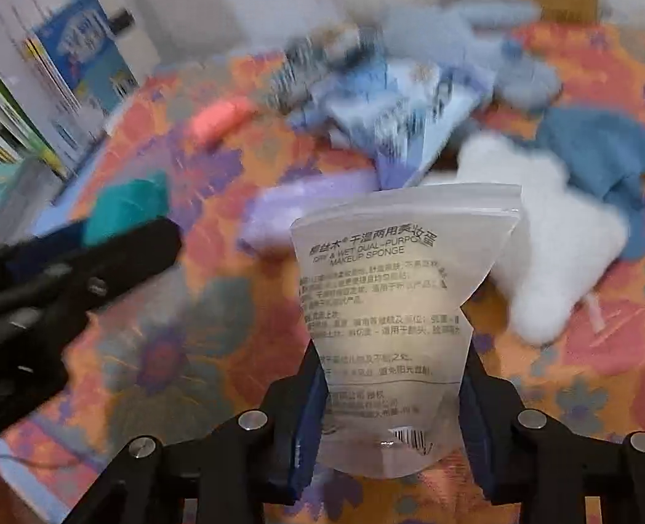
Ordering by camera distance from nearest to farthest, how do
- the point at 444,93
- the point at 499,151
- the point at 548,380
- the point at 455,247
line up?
the point at 455,247, the point at 548,380, the point at 499,151, the point at 444,93

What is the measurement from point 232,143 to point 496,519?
0.31 meters

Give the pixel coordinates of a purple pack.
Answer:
(309, 208)

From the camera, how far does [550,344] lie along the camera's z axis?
0.447 feet

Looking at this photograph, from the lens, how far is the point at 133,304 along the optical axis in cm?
23.7

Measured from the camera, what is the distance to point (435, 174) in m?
0.17

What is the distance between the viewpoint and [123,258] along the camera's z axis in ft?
0.35

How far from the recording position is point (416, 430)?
0.09 metres

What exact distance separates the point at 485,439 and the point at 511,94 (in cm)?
22.2

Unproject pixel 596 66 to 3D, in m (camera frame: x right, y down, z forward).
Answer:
(0.215, -0.160, 0.217)

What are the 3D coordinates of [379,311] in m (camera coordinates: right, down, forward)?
(0.014, 0.012, 0.093)

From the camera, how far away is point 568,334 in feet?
0.44

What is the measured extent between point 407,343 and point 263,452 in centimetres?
4.3

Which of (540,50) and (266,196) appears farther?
(540,50)

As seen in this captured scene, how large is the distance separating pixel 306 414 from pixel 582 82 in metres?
0.29

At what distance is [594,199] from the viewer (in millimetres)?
150

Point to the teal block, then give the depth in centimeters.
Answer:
[128,199], 13.2 centimeters

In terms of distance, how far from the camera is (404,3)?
0.27m

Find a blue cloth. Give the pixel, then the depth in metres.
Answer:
(599, 153), 0.151 metres

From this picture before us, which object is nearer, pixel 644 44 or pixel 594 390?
pixel 594 390
